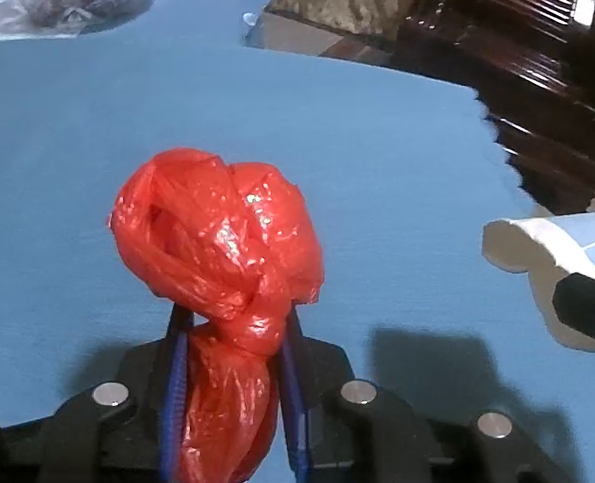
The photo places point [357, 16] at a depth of 199.0 cm.
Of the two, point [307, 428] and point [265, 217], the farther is point [265, 217].
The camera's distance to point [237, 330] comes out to 9.9 cm.
